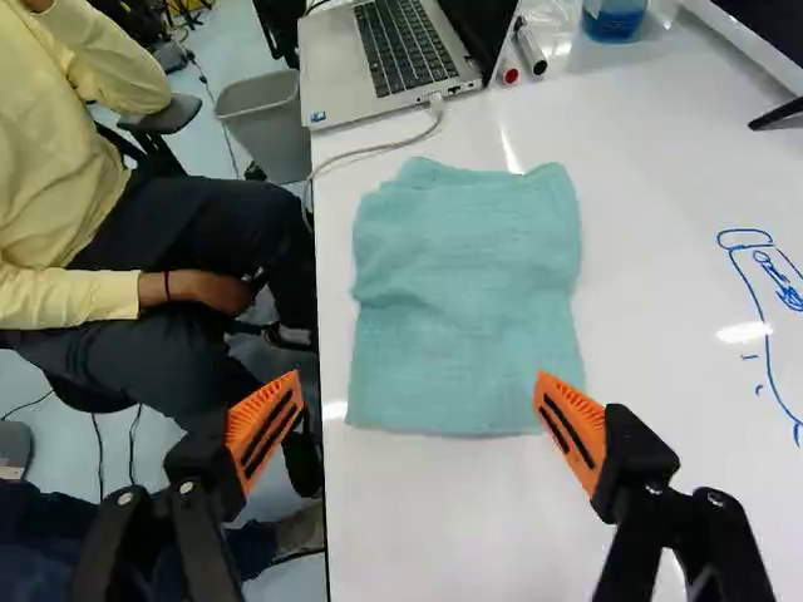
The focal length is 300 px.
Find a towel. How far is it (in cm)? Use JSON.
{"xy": [463, 302], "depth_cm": 21.1}
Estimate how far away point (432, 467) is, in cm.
19.1
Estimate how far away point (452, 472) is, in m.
0.19
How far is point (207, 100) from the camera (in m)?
1.95
